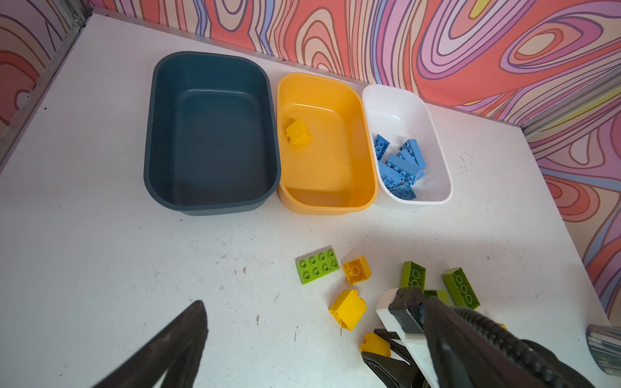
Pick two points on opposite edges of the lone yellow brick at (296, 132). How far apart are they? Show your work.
Actual size ≈ 4.1 cm
Edge pixels: (292, 123), (303, 144)
Apparent size = √((303 - 292)² + (144 - 123)²) = 24 px
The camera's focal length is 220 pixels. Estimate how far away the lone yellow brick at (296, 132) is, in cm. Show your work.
Depth = focal length × actual size / apparent size = 220 × 4.1 / 24 = 37.6 cm
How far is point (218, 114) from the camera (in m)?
0.384
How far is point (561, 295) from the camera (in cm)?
47.4
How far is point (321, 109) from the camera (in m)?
0.457
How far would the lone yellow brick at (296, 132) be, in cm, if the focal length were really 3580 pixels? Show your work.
Depth = focal length × actual size / apparent size = 3580 × 4.1 / 24 = 611.6 cm
